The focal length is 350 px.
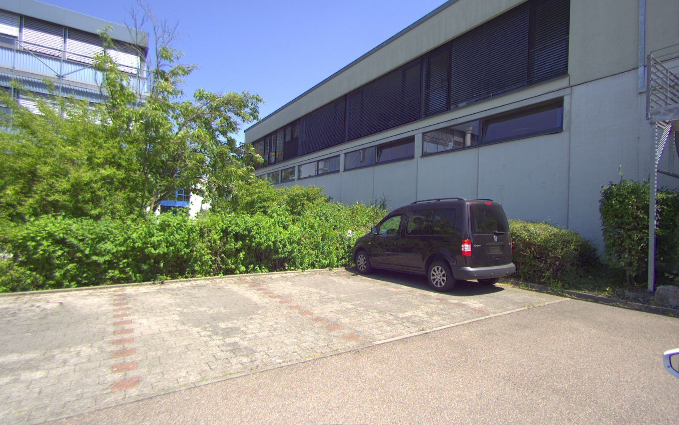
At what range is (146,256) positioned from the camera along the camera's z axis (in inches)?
297

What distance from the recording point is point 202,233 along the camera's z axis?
8257mm

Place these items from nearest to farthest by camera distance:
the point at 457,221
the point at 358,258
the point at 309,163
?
the point at 457,221, the point at 358,258, the point at 309,163

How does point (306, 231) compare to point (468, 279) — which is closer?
point (468, 279)

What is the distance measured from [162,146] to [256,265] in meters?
3.57

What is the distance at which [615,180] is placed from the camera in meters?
7.09

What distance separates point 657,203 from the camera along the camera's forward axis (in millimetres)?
6704

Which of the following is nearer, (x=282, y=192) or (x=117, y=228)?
(x=117, y=228)

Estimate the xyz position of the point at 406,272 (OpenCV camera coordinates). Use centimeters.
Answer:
(166, 144, 903)

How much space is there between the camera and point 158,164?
403 inches

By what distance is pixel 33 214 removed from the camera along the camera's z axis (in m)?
7.13

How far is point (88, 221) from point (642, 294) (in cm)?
1057

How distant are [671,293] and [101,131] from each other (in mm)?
12192

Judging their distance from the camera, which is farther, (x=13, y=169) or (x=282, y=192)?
(x=282, y=192)

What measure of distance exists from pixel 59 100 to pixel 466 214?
27.7ft

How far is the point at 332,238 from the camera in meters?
10.3

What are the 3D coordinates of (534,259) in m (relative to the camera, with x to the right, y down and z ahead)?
(4.27, 0.94, 7.73)

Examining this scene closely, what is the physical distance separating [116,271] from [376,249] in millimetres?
5763

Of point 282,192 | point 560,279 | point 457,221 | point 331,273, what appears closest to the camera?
point 457,221

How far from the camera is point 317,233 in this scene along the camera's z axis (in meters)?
10.2

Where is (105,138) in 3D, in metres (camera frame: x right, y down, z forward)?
(-5.55, -1.72, 8.16)

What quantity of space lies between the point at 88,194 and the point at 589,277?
10.7 meters

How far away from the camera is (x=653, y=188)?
6.97 m
